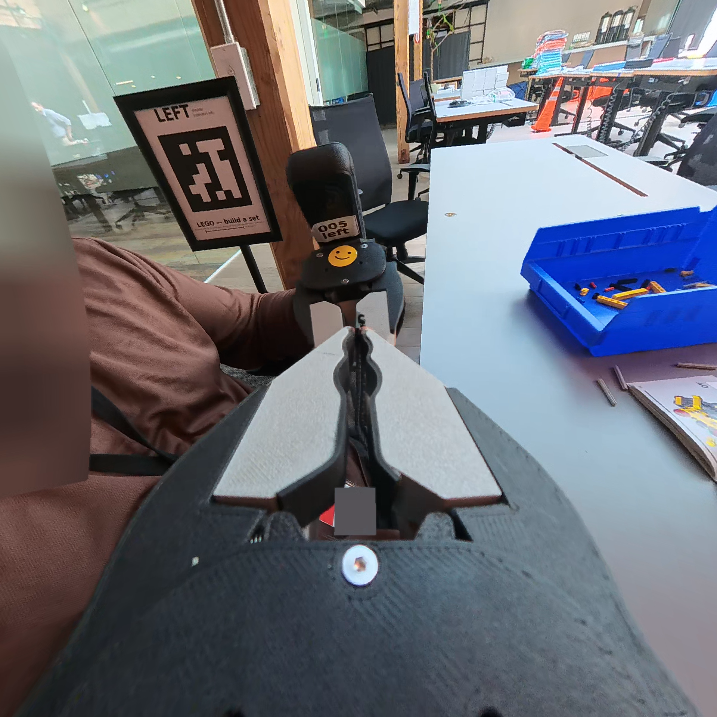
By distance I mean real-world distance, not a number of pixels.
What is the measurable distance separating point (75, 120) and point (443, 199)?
3.88 meters

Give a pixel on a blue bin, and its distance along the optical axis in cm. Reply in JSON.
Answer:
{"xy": [620, 326], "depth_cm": 35.5}

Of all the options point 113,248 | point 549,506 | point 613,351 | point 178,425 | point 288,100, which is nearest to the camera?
point 549,506

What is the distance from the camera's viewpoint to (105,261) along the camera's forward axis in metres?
0.35

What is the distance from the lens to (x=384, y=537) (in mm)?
326

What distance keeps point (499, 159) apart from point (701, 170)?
81.9 centimetres

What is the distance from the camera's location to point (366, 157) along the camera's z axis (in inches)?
68.66

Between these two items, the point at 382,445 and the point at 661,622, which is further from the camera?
the point at 661,622

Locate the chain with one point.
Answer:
(359,384)

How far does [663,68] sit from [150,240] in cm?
520.0

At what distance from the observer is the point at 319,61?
4785 millimetres

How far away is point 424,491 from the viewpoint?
6.6 cm

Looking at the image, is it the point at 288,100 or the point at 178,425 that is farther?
the point at 288,100

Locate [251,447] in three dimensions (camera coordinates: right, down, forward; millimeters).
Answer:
(-27, 22, 75)

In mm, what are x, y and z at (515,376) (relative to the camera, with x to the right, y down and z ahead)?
(207, 23, 397)

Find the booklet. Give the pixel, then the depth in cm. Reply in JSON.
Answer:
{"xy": [683, 419], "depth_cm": 31.0}

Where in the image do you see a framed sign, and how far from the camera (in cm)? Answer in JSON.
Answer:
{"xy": [198, 167], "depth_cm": 66.1}

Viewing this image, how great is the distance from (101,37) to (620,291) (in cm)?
437.4

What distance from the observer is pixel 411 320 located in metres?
1.73

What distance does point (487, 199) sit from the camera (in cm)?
94.9

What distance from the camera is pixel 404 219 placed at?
1.65 metres
